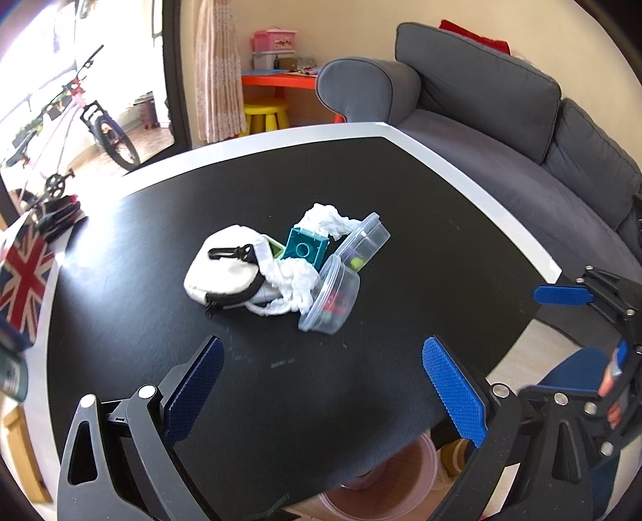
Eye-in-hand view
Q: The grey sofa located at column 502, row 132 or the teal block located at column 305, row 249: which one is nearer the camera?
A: The teal block
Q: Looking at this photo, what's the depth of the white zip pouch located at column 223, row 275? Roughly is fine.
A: ~0.19 m
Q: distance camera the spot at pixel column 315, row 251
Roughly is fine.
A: ~0.21 m
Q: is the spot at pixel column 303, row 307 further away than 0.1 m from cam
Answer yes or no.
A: Yes
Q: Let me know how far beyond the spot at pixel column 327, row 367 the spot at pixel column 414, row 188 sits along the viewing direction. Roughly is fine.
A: ~0.17 m
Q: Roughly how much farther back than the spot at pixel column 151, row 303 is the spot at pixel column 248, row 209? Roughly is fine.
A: ~0.09 m
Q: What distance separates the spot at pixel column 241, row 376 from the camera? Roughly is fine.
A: ~0.17 m
